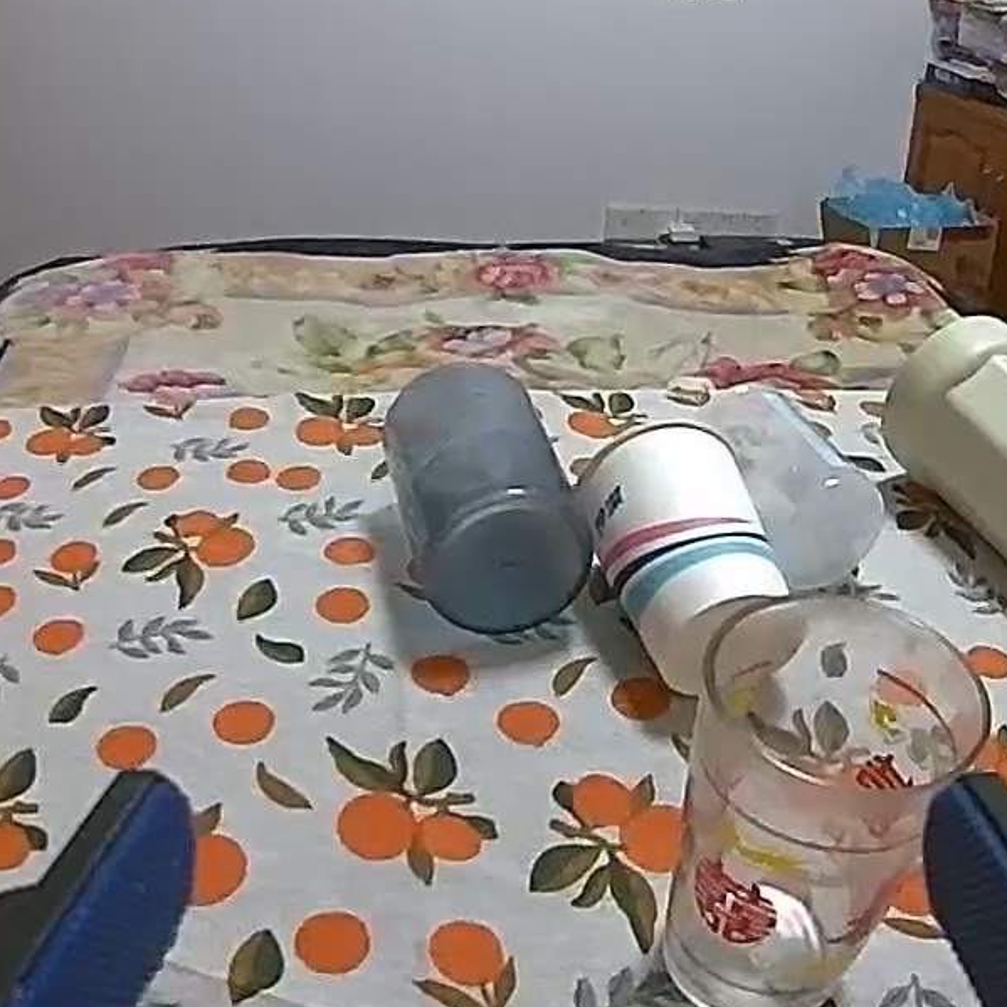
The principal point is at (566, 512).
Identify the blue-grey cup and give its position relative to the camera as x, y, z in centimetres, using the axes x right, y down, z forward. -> -2.8, -0.1, 36.1
